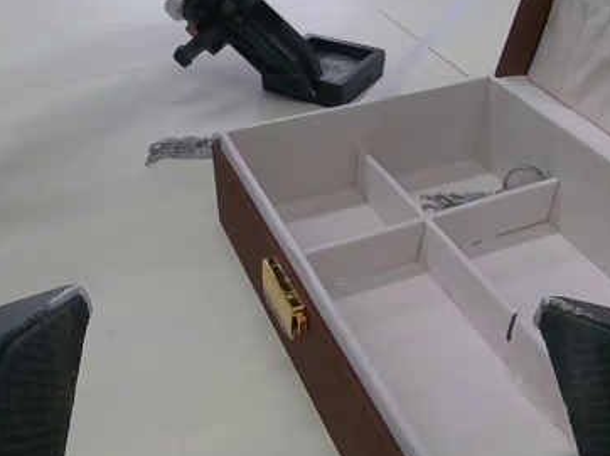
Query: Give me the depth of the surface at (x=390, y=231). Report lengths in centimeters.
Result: 31.2 cm.
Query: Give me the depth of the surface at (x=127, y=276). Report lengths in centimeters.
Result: 33.1 cm.
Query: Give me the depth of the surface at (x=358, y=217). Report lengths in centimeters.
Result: 35.7 cm.
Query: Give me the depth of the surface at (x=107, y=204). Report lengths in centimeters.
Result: 37.9 cm.
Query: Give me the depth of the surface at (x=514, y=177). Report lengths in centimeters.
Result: 37.0 cm.
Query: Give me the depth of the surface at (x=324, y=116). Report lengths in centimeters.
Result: 34.6 cm.
